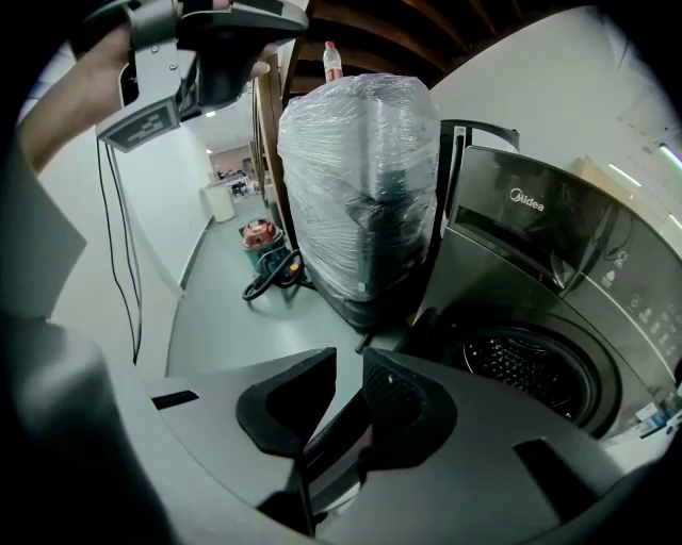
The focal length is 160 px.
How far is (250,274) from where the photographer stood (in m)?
1.342

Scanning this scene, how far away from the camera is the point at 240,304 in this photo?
106.6 centimetres

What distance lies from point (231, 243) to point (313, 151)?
1995mm

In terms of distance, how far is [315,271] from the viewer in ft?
2.934

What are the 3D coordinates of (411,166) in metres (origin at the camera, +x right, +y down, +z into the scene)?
(0.209, -0.334, 0.441)

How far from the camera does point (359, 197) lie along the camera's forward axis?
46.6cm

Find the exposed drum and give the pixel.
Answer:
(523, 367)

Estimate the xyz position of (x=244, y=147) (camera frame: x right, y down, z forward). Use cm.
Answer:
(-295.2, -359.7, 353.5)

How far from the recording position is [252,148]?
206.3 cm

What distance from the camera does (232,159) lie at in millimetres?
3522

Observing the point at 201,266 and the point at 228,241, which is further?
the point at 228,241

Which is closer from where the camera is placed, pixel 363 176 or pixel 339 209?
pixel 363 176

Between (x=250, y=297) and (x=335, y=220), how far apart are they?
2.538ft

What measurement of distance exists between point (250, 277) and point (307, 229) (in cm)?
90.7

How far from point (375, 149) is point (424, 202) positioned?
31.8cm

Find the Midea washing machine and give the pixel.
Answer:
(596, 319)

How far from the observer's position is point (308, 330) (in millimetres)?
890

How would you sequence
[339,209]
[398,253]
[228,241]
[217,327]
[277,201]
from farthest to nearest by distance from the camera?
[228,241]
[277,201]
[217,327]
[398,253]
[339,209]

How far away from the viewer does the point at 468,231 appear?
214mm
